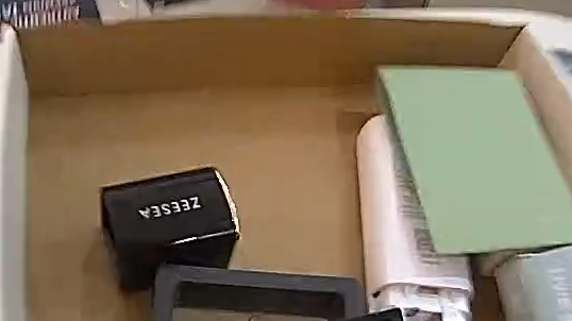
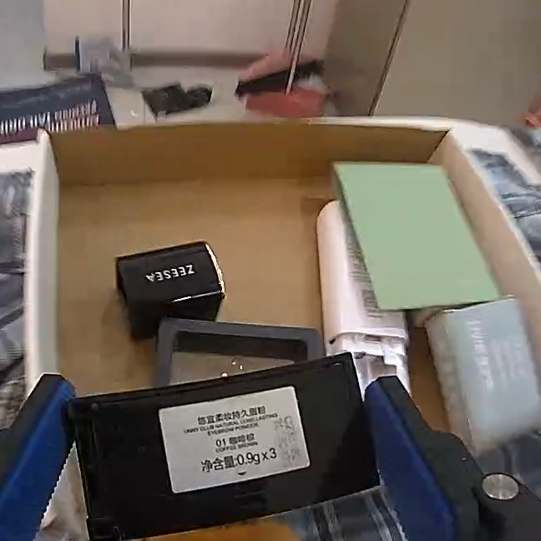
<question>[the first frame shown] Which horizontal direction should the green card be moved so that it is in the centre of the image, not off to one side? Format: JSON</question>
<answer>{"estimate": "left"}</answer>
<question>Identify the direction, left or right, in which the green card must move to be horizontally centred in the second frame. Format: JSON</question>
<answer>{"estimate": "left"}</answer>
